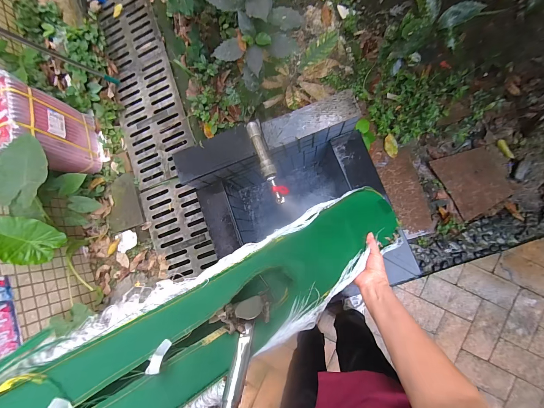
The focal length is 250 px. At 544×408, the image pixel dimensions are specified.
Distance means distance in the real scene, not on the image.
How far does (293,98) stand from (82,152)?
43.72 inches

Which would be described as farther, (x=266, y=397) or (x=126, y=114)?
(x=126, y=114)

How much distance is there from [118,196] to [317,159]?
1038mm

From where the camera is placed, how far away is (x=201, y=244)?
1273 mm

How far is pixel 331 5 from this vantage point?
124.3 cm

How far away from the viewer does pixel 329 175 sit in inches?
44.85

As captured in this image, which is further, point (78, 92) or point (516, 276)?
point (78, 92)

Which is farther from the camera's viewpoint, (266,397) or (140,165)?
(140,165)

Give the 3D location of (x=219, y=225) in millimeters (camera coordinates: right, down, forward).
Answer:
(-194, 78, 947)

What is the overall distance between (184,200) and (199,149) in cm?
56.9

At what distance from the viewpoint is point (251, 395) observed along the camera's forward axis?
3.806ft

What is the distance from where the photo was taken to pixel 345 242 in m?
0.540

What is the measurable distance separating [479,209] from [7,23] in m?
2.554

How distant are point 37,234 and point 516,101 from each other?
209.0 centimetres

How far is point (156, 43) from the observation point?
137.7 cm

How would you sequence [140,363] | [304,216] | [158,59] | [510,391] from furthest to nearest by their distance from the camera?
[158,59]
[510,391]
[304,216]
[140,363]

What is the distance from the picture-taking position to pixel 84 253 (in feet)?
4.218

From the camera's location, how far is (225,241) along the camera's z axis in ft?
3.101

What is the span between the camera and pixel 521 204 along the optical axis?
111.8 cm

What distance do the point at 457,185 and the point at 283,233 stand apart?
100.2 centimetres

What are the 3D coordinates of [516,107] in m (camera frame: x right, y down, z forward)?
(1.066, -0.421, 1.109)

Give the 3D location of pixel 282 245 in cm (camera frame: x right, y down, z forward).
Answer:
(2.2, 8.7, 52.9)

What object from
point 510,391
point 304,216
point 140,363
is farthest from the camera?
point 510,391
